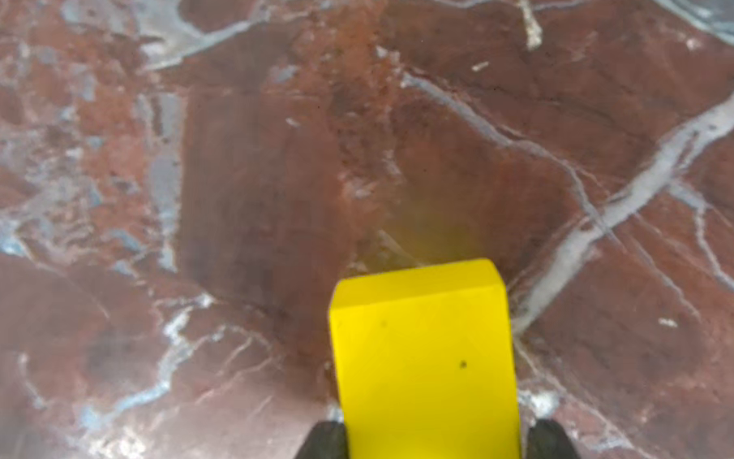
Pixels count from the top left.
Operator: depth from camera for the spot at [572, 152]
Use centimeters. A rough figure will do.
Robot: 10 centimeters
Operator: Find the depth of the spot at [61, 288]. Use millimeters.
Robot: 113 millimeters
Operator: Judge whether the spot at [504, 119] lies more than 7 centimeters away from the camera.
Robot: Yep
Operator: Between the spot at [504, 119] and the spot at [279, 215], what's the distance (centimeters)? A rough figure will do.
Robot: 5 centimeters
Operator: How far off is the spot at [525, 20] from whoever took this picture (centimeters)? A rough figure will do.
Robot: 10 centimeters
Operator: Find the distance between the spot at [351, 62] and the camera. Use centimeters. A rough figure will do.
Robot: 10 centimeters
